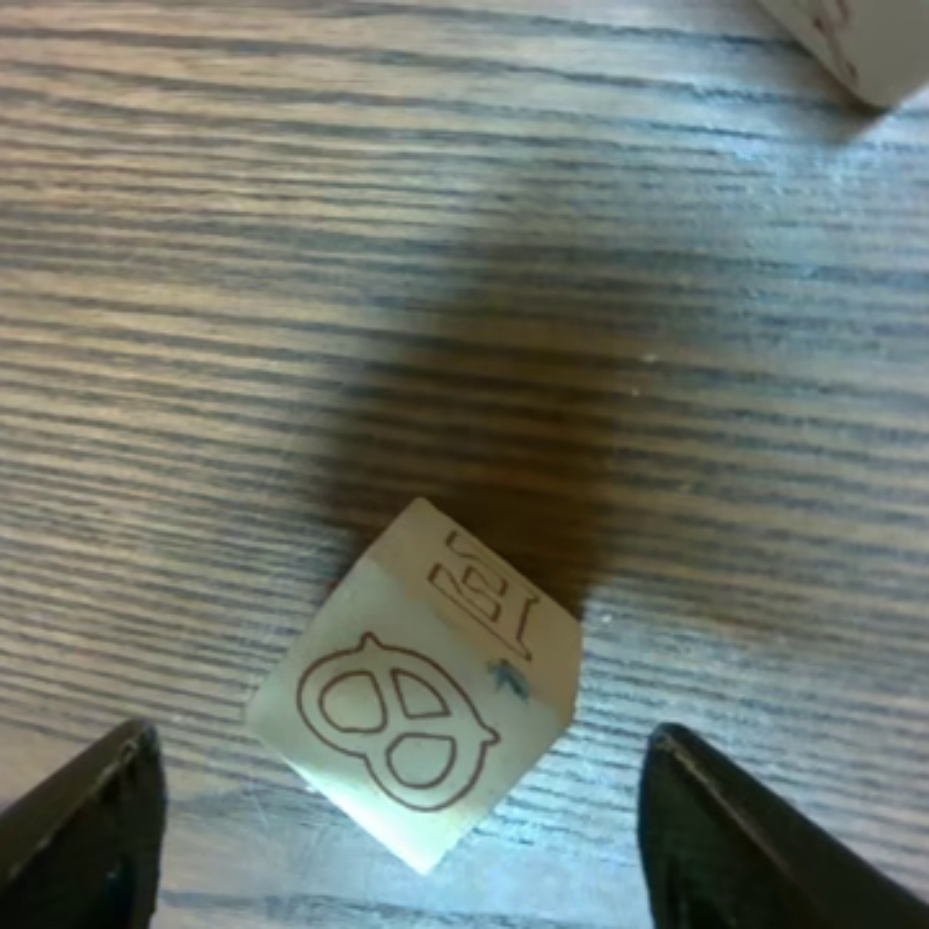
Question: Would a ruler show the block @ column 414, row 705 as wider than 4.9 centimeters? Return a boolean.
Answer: False

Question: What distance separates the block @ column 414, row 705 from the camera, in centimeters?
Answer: 9.4

